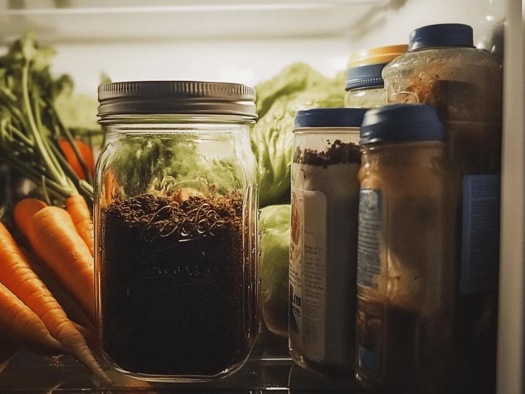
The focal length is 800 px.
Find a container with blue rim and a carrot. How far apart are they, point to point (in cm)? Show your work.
Container with blue rim: pixel (324, 238), depth ≈ 42.4 cm
Carrot: pixel (20, 276), depth ≈ 55.4 cm
Difference across the image ≈ 19.0 cm
Depth difference = 55.4 − 42.4 = 13.0 cm
Straight-line distance = √(difference across the image² + depth difference²) = √(19.0² + 13.0²) = 23.0 cm
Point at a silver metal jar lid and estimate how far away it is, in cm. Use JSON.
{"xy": [176, 98], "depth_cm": 42.1}
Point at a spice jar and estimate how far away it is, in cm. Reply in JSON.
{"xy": [177, 229], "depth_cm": 43.3}
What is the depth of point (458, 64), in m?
0.40
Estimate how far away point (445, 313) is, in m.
0.39
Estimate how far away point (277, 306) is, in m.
0.51
